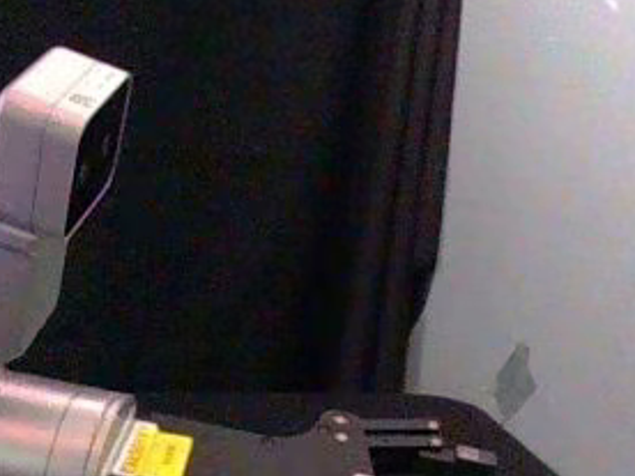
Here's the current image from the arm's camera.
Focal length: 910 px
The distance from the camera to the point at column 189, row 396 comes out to 0.834 m.
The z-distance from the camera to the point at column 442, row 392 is 0.936 m.
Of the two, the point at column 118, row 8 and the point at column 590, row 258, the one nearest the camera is the point at column 590, row 258.
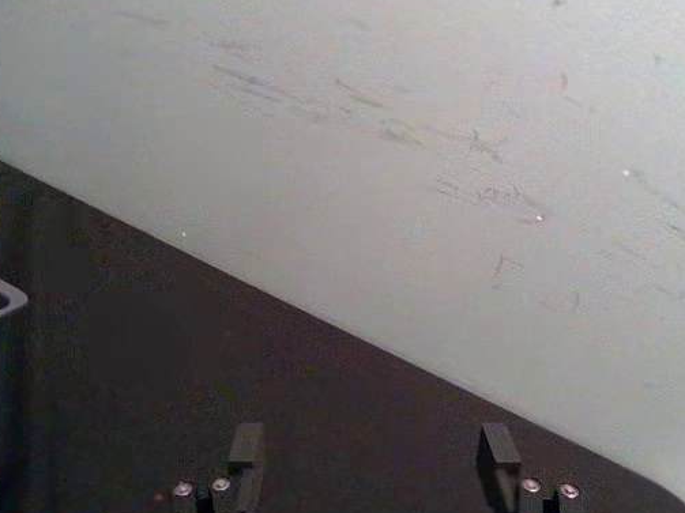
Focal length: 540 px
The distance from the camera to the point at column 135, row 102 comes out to 0.450 m.
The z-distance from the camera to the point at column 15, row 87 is 0.480 m.
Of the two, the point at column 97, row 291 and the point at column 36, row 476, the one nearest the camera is the point at column 36, row 476.
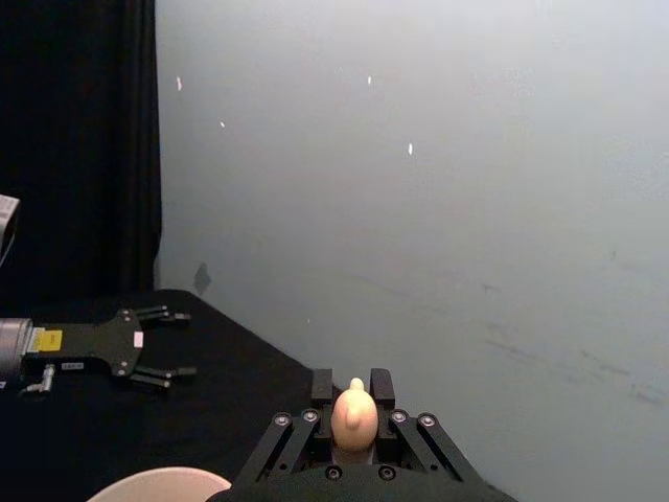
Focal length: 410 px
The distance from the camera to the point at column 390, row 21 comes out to 0.510 m.
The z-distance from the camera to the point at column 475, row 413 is 0.478 m.
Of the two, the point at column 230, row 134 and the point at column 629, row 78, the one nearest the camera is the point at column 629, row 78.
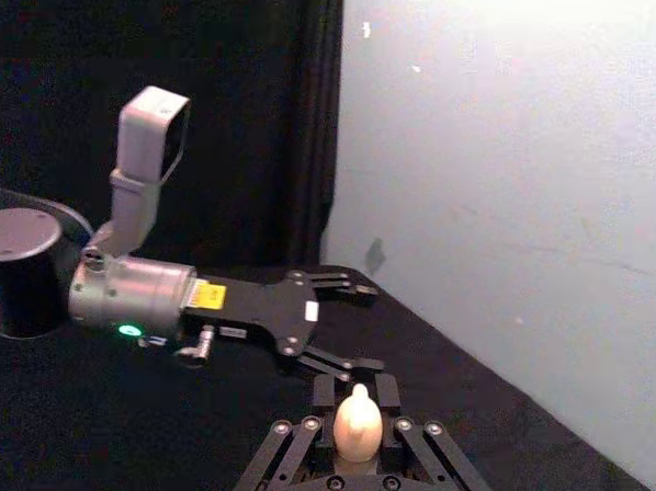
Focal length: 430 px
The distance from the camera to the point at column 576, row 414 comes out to 0.437 m.
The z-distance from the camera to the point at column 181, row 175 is 0.900 m.
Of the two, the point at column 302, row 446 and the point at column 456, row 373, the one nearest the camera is the point at column 302, row 446.
